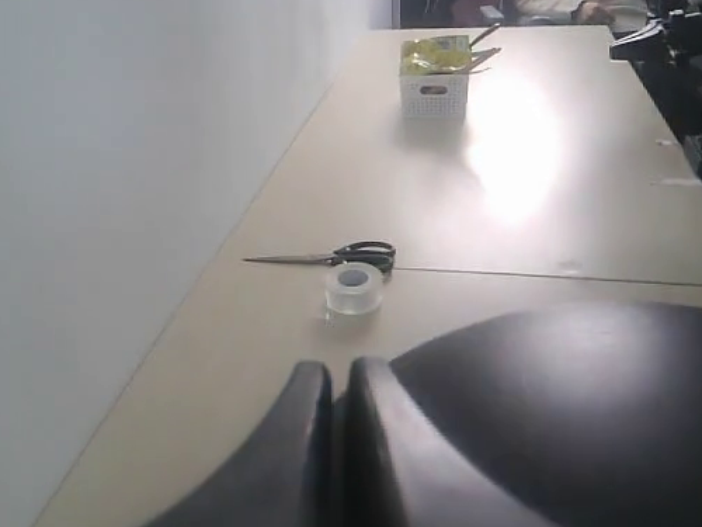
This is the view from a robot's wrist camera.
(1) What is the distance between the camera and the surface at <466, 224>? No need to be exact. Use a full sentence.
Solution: The surface at <466, 224> is at a depth of 83 cm.
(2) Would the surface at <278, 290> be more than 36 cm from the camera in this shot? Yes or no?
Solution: yes
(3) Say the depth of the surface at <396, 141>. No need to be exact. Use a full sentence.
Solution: The z-distance from the camera to the surface at <396, 141> is 105 cm.
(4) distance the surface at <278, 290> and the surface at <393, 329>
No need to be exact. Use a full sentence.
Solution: A straight line from the surface at <278, 290> to the surface at <393, 329> would be 14 cm long.
